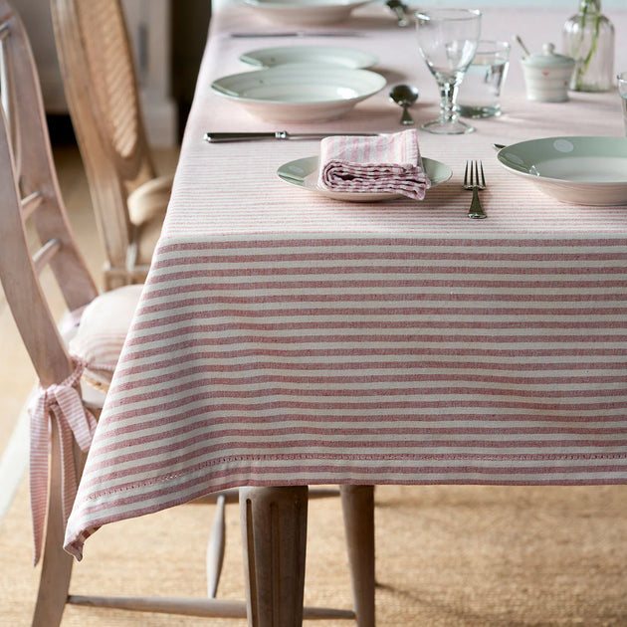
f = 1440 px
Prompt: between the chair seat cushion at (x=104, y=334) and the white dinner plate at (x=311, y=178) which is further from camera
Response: I think the chair seat cushion.

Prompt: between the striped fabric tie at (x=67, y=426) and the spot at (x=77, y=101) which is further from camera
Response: I think the spot at (x=77, y=101).

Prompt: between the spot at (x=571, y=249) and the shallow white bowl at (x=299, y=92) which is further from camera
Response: I think the shallow white bowl at (x=299, y=92).

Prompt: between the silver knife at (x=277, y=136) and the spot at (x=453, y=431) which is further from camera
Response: I think the silver knife at (x=277, y=136).

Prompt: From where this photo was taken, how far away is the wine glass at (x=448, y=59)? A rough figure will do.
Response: Somewhere near 72 in.

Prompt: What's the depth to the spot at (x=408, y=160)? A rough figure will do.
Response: 63 in, roughly.

